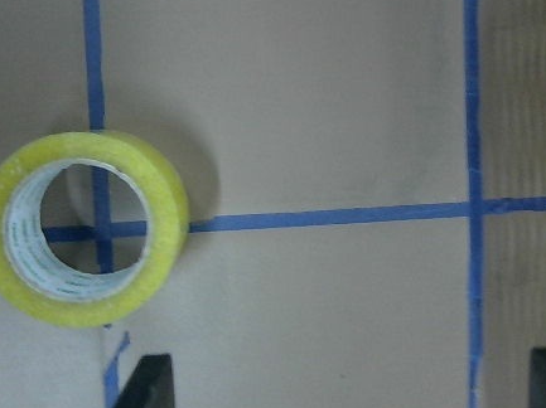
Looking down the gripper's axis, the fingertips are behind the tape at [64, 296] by 6.6 in.
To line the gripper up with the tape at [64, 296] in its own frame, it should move 5.9 in left and 1.6 in down.
